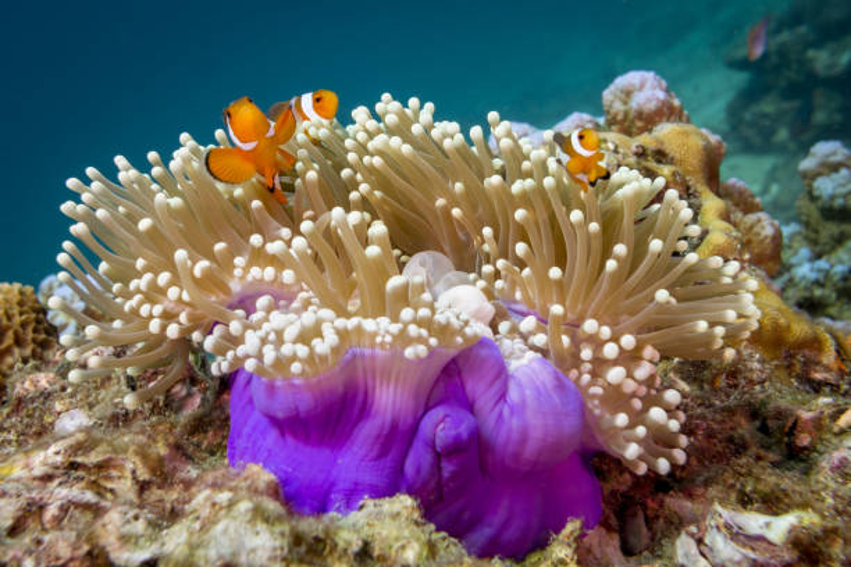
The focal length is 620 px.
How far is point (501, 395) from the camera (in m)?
0.257
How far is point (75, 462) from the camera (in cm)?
22.0
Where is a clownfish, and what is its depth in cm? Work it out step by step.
Location: (253, 146)
Opposite edges: (246, 179), (260, 110)
Span in the image = sqrt((260 - 246)^2 + (179 - 110)^2) = 70 px
True span ≈ 3.6 cm
Depth = focal length * true span / span in the image = 620 * 3.6 / 70 = 31.9 cm
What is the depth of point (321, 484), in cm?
24.1
